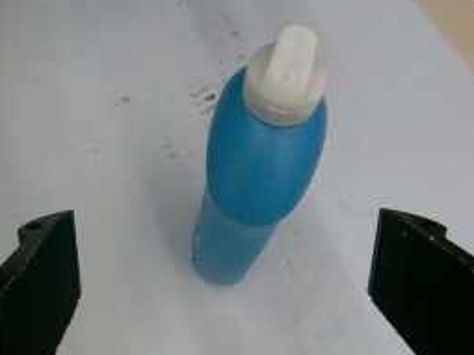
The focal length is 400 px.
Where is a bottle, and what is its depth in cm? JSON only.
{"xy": [268, 127], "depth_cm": 16.7}
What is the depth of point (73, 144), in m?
0.364
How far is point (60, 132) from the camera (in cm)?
36.8
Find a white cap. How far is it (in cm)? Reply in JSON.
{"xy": [285, 86], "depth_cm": 15.1}
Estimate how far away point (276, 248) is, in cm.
32.9
